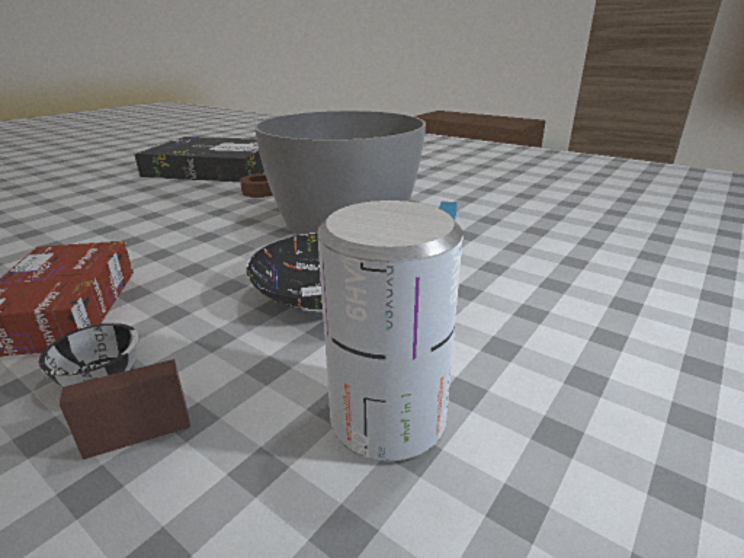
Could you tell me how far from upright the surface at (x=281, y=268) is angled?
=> 50 deg
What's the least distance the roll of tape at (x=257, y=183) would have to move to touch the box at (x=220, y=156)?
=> 1in
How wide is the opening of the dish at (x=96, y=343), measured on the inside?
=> 2in
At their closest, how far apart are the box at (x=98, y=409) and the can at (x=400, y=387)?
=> 3in
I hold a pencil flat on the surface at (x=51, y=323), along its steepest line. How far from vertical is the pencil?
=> 0 deg
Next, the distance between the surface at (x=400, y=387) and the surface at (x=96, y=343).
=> 9in
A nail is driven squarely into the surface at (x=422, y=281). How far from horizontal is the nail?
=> 0 deg
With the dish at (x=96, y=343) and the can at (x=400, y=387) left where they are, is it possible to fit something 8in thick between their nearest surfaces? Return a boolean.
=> false
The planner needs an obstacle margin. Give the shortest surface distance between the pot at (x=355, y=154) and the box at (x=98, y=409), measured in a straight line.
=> 10in
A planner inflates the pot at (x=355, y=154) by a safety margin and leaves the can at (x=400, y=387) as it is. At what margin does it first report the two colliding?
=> 8in
